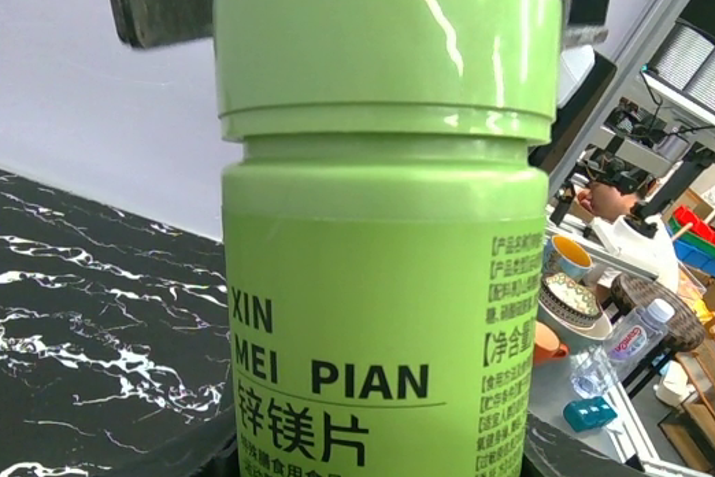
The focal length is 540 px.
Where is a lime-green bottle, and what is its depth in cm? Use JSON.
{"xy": [386, 107], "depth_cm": 6.3}
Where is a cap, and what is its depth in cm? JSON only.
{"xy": [414, 59], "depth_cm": 6.1}
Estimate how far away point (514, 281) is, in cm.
7.4
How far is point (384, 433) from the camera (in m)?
0.07
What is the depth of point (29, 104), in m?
0.66
